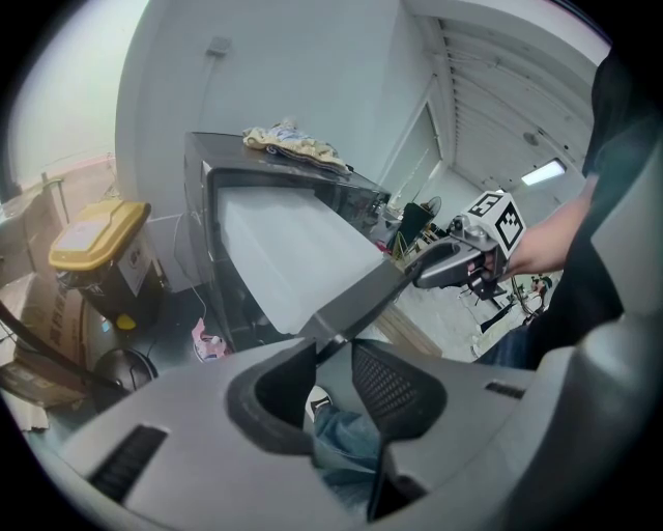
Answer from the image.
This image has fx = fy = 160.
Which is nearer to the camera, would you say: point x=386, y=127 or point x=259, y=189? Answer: That's point x=259, y=189.
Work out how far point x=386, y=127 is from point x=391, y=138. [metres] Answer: Best guess: 0.20m.
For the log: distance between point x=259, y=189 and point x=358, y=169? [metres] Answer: It's about 1.49m.
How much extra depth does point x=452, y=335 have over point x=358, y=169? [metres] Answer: 0.53m, approximately.
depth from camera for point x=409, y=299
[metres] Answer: About 2.11m from the camera.
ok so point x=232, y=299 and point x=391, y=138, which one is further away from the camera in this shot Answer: Point x=391, y=138 is the farther one.
